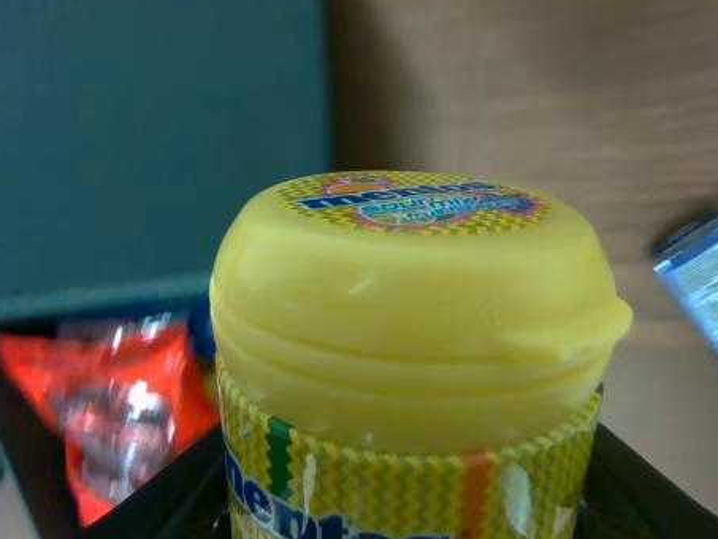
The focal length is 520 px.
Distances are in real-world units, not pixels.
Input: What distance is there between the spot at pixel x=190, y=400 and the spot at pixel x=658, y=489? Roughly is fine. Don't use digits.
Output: two hundred twenty-two millimetres
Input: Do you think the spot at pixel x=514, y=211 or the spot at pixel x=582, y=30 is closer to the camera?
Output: the spot at pixel x=514, y=211
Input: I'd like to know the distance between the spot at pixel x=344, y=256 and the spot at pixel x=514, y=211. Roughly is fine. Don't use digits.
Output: thirty-four millimetres
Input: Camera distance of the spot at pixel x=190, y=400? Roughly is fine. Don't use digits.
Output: two hundred forty-eight millimetres
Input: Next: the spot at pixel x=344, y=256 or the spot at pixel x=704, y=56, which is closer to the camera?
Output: the spot at pixel x=344, y=256
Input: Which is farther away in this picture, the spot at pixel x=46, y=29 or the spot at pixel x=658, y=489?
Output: the spot at pixel x=46, y=29
